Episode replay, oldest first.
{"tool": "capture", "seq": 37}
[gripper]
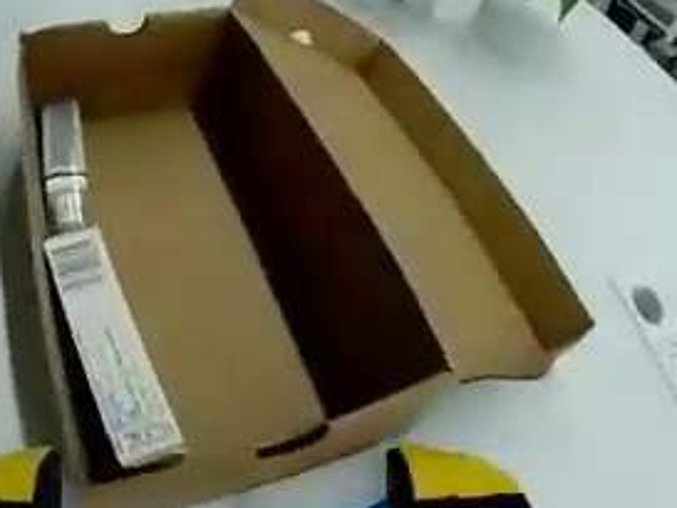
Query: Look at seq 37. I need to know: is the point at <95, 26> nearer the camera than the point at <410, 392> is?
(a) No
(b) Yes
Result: a
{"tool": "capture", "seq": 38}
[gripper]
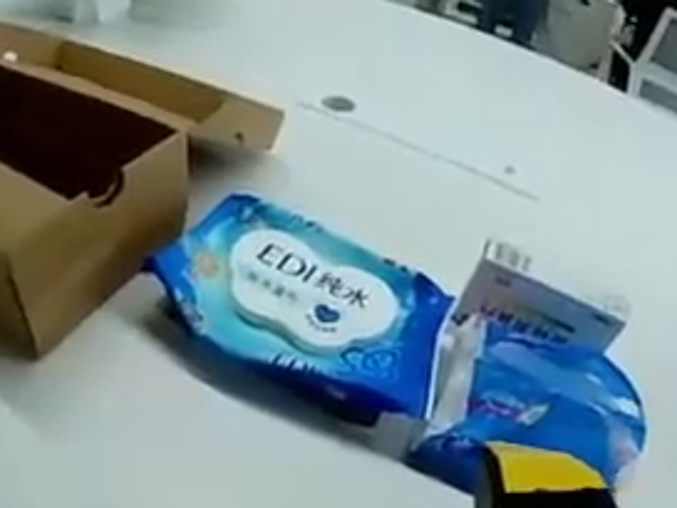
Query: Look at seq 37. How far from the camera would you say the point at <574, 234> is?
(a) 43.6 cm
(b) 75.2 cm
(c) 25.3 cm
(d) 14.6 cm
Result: a
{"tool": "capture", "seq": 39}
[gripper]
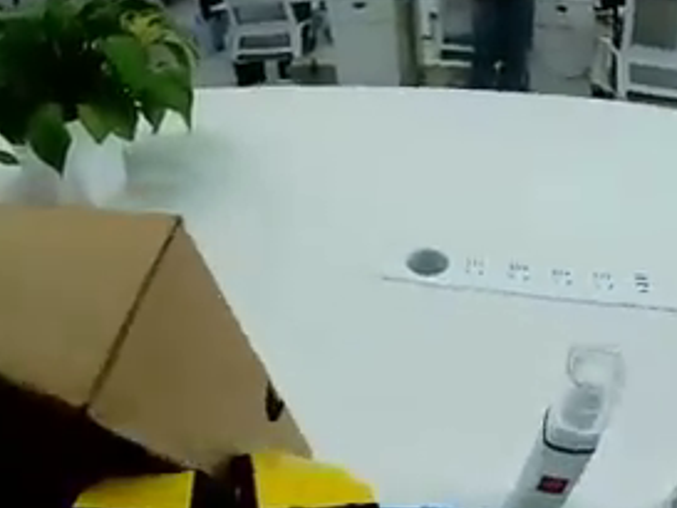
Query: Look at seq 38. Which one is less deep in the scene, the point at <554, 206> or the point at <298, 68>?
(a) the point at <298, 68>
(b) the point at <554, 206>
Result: b
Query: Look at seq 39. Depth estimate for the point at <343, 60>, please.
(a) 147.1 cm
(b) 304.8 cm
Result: b
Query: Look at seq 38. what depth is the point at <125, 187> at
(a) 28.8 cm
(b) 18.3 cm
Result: a
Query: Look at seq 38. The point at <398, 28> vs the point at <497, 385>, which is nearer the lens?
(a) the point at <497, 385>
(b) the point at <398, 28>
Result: a
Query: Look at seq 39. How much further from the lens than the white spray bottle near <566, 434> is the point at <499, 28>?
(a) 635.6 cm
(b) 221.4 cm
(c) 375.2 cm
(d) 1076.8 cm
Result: b
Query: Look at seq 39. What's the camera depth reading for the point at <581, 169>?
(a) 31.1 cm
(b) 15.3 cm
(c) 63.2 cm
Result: c
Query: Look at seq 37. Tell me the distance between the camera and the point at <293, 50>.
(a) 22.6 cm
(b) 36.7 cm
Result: b
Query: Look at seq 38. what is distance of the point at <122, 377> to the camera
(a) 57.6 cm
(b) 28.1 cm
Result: b
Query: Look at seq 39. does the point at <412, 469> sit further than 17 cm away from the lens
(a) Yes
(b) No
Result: a
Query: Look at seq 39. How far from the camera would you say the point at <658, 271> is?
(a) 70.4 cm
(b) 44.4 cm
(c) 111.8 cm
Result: b
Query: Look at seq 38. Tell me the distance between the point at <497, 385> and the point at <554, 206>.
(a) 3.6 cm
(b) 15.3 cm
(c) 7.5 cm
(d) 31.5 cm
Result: d
